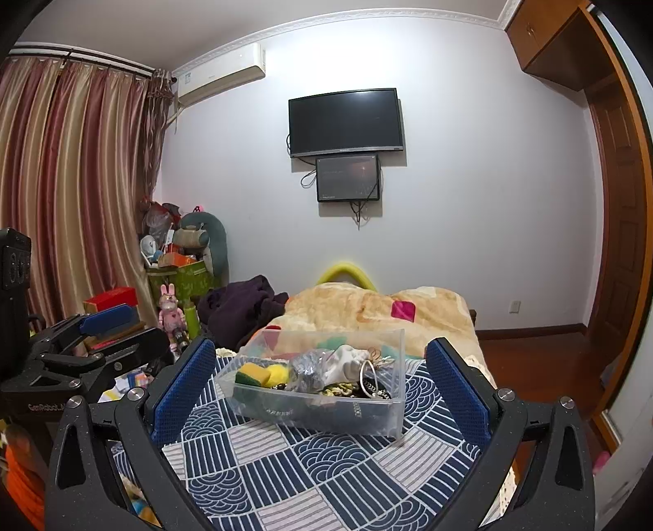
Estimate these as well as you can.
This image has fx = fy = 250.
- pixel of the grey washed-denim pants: no grey washed-denim pants in view
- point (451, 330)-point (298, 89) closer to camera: point (451, 330)
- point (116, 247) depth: 1.351 metres
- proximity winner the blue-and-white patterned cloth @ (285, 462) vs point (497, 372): the blue-and-white patterned cloth @ (285, 462)
